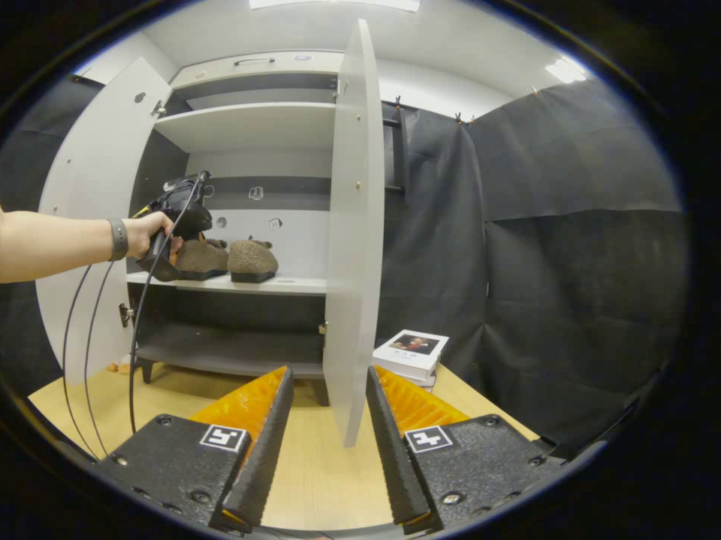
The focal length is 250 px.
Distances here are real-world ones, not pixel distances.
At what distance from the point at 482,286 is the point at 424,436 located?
1.195 m

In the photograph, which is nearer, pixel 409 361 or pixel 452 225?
pixel 409 361

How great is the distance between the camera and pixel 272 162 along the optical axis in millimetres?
637

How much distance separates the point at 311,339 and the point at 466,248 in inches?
33.96

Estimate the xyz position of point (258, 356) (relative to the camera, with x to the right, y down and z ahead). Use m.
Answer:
(-0.215, 0.214, 0.455)

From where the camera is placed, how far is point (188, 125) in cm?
38.3

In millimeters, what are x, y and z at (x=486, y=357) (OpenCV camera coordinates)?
(690, 514, 1083)

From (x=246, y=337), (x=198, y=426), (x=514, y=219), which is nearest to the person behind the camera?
(x=198, y=426)

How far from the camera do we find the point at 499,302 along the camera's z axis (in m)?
1.028

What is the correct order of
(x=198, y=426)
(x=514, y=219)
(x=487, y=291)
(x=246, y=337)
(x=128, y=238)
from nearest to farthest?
(x=198, y=426) → (x=128, y=238) → (x=246, y=337) → (x=514, y=219) → (x=487, y=291)

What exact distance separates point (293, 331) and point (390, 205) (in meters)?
0.718

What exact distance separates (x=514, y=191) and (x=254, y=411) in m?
1.176

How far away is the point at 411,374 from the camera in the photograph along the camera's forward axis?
567 mm

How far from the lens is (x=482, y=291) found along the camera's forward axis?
43.51 inches

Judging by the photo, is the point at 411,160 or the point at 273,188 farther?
the point at 411,160

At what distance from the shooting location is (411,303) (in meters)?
1.076

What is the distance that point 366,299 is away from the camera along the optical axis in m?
0.199

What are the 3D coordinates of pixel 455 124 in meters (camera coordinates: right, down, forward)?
(0.570, -0.923, 1.039)

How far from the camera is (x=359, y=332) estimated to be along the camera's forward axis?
0.204 meters

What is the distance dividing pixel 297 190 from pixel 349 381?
61.9 cm

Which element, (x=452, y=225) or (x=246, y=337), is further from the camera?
(x=452, y=225)

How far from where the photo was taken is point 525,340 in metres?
0.877

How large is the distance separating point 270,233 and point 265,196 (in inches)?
5.11
